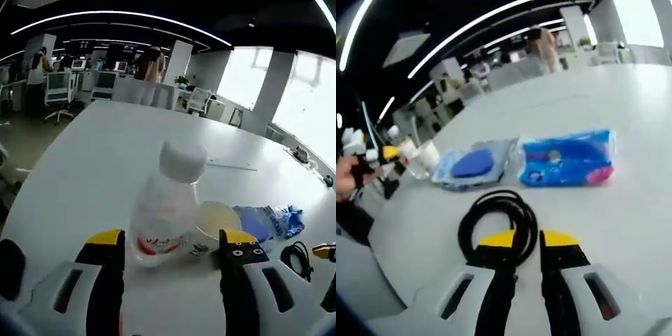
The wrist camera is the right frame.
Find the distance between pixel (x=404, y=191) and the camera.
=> 40.8 centimeters
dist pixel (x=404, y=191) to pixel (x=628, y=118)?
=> 63.1 centimeters
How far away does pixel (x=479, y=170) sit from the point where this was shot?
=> 26.6 centimeters
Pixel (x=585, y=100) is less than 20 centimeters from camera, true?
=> No
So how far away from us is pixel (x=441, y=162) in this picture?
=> 34.1 centimeters
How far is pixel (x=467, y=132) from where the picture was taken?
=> 49.8 centimeters
